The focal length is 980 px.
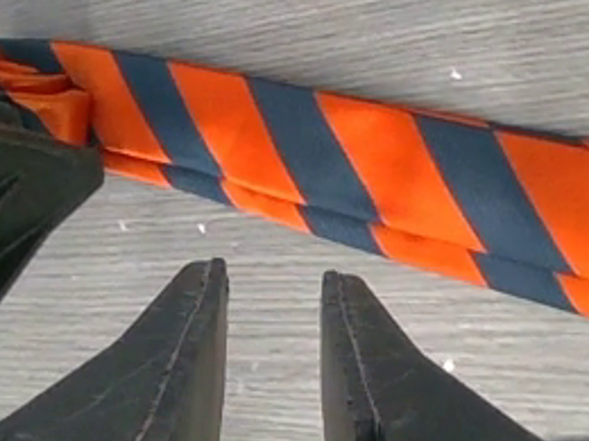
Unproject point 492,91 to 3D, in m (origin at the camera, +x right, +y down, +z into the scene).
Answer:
(0.056, -0.036, 0.274)

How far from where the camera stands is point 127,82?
326 millimetres

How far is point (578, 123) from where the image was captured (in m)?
0.264

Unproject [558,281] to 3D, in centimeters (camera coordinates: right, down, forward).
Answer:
(7.2, 1.6, 26.9)

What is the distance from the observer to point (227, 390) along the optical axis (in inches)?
13.39

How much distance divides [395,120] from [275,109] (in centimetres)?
3.9

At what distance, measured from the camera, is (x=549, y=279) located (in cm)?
27.0

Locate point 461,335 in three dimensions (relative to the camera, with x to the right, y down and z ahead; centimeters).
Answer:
(4.9, 3.4, 29.2)

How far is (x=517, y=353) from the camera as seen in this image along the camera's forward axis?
0.284m

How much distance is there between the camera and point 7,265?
0.279 metres

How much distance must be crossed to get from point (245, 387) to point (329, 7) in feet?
0.430

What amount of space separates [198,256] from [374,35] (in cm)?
10.0

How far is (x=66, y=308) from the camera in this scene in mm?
373

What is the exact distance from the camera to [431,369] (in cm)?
10.4

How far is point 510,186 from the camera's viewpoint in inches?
10.42
